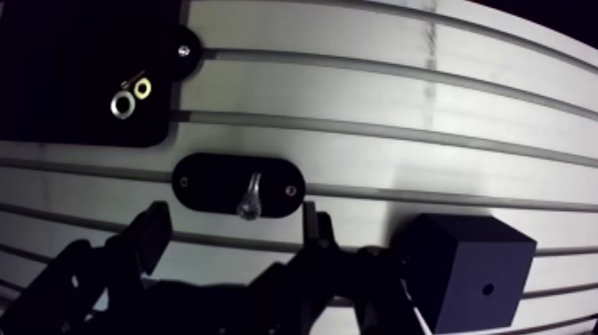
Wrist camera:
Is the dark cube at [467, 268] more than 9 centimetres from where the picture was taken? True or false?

true

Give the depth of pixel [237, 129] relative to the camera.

about 25.9 centimetres

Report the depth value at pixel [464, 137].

about 26.7 centimetres

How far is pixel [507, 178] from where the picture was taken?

about 26.7 centimetres

